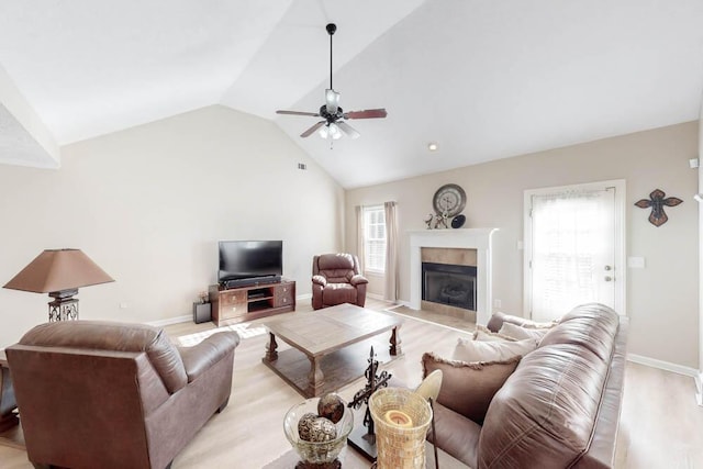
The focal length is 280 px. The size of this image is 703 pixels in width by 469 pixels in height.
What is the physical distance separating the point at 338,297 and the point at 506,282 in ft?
8.44

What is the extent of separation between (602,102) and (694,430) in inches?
116

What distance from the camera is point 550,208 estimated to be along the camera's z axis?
364 centimetres

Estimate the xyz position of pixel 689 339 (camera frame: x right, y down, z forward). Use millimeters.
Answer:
(3395, 1060, 2791)

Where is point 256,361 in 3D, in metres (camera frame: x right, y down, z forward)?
(-1.04, 1.40, 3.04)

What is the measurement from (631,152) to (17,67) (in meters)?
5.56

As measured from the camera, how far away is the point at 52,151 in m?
3.16

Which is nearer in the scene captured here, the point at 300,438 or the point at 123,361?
the point at 300,438

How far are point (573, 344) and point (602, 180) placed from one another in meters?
3.14

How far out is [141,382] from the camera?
4.53 ft

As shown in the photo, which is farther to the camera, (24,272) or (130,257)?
(130,257)

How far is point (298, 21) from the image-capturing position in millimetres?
2678

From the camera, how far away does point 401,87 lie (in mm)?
3562

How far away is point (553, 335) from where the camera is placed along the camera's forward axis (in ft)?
4.25

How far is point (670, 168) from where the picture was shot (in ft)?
9.45

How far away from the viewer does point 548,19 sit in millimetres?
2357

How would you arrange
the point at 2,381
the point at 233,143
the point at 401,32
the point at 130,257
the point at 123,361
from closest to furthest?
1. the point at 123,361
2. the point at 2,381
3. the point at 401,32
4. the point at 130,257
5. the point at 233,143

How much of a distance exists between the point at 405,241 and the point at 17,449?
507 centimetres

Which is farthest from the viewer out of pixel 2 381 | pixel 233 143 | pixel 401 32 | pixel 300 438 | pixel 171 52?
pixel 233 143

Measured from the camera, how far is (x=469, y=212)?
4.48 m

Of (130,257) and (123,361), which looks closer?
(123,361)

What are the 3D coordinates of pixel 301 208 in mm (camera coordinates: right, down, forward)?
(-1051, -554, 5836)

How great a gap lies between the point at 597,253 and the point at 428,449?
355 cm
